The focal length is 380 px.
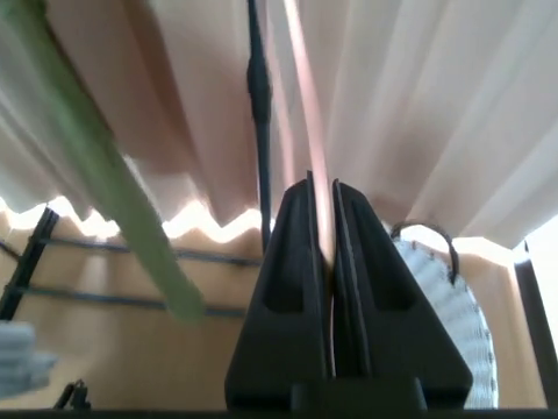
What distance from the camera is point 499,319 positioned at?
1.07m

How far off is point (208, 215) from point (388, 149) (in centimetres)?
61.3

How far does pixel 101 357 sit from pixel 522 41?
1179 millimetres

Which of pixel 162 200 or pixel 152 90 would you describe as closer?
pixel 152 90

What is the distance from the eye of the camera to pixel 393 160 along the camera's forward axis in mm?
895

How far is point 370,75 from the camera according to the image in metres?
0.66

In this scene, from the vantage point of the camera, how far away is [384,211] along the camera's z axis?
110.9 centimetres

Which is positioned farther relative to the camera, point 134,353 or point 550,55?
point 134,353

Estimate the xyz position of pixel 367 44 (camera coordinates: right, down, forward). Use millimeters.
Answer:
(146, -269, 607)

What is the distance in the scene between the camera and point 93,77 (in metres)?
0.71

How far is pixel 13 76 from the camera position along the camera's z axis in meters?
0.67

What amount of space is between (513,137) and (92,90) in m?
0.88

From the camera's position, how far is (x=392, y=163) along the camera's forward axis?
0.91 m

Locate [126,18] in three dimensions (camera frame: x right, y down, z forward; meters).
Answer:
(-0.251, -0.315, 0.626)

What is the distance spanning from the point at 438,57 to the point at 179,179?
725mm

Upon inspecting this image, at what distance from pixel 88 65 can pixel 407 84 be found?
58.0 cm

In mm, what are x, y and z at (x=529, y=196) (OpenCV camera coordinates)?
(683, -36, 986)

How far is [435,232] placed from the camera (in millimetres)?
1210

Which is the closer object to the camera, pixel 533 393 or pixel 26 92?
pixel 26 92

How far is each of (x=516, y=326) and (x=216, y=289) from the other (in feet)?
2.92

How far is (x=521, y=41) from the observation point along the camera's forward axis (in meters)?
0.60
